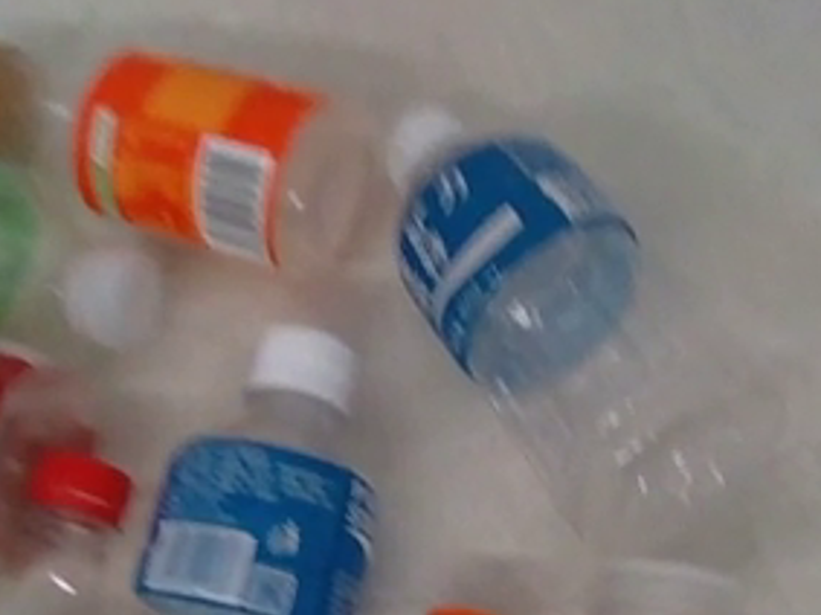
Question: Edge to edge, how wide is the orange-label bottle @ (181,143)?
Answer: 5.2 centimeters

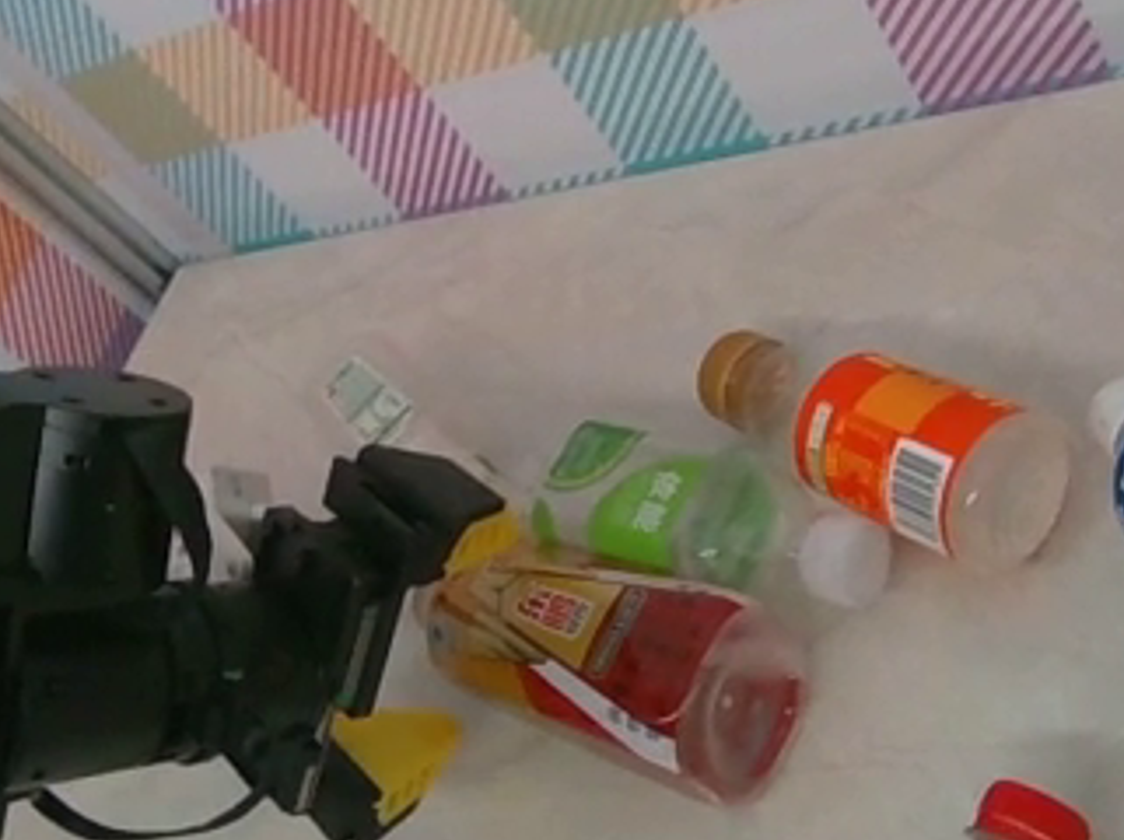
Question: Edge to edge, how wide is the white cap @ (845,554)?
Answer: 3.5 centimeters

